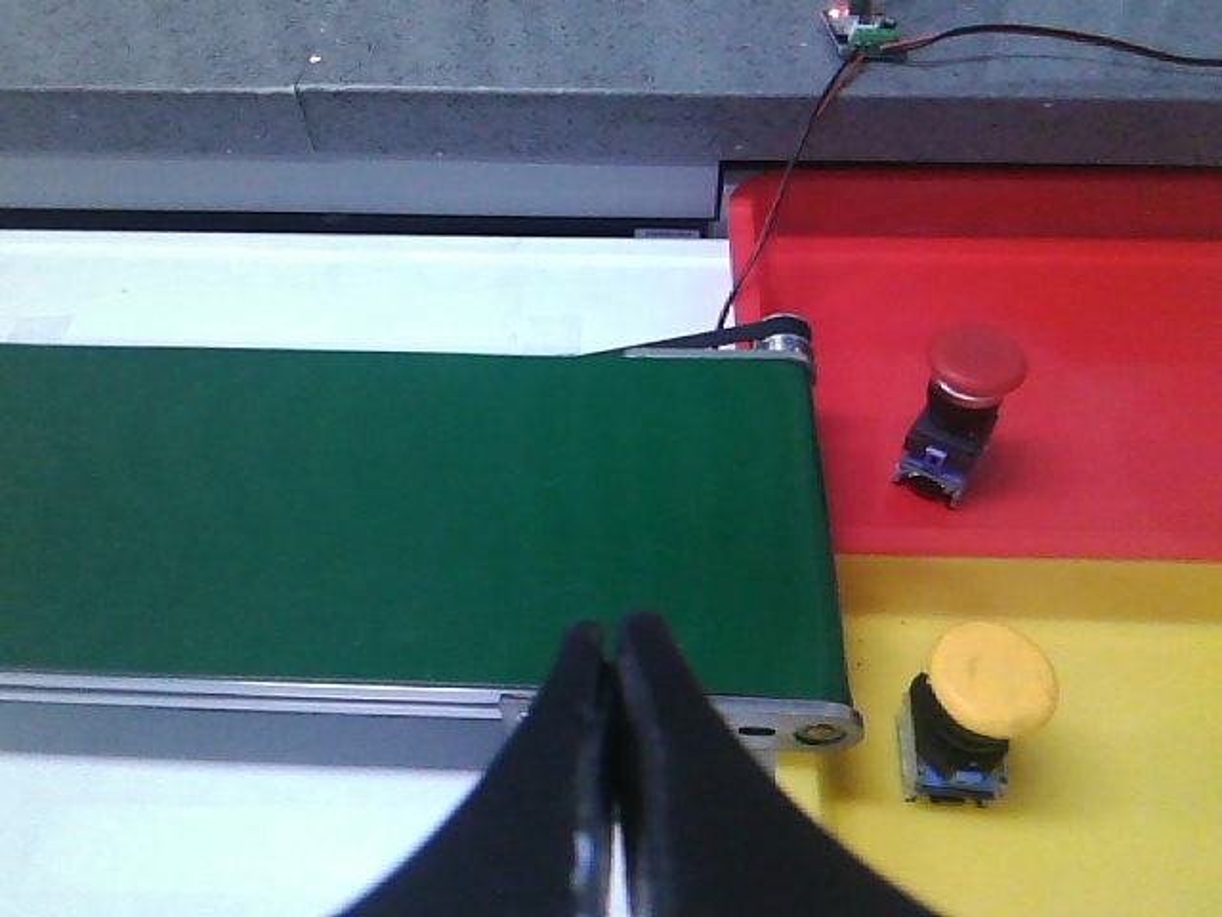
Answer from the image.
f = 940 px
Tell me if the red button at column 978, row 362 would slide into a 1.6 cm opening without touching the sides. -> no
